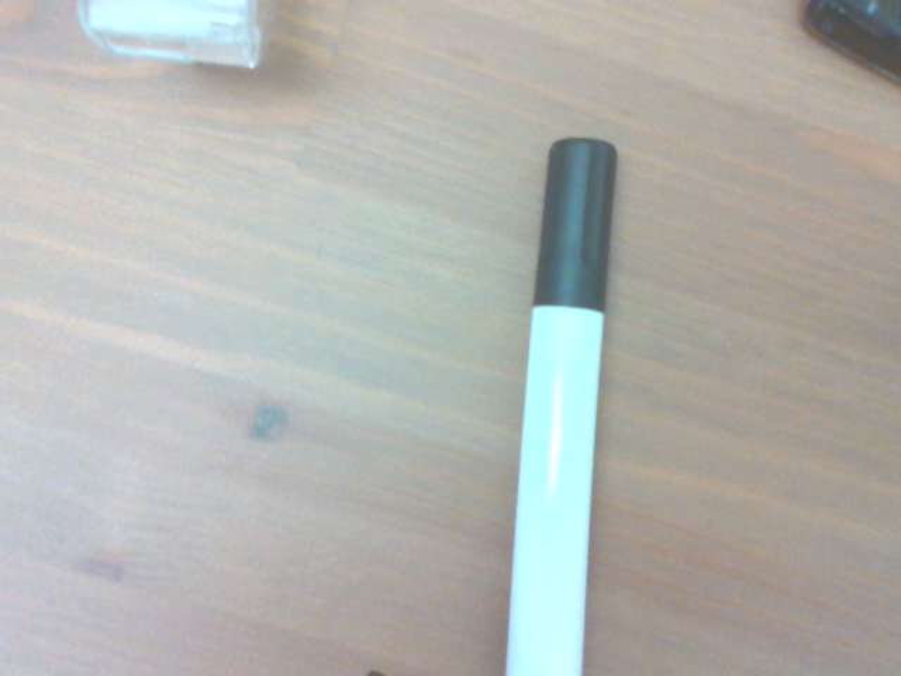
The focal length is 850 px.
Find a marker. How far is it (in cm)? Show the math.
Pixel: (545, 644)
Opposite edges: (526, 406), (596, 410)
Size in the image = √((596 - 526)² + (410 - 406)²) = 70 px
Physical size ≈ 1.5 cm
Distance = focal length × physical size / size in the image = 850 × 1.5 / 70 = 18.2 cm
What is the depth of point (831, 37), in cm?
19.4
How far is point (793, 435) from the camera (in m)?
0.198
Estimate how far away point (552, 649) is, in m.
0.181
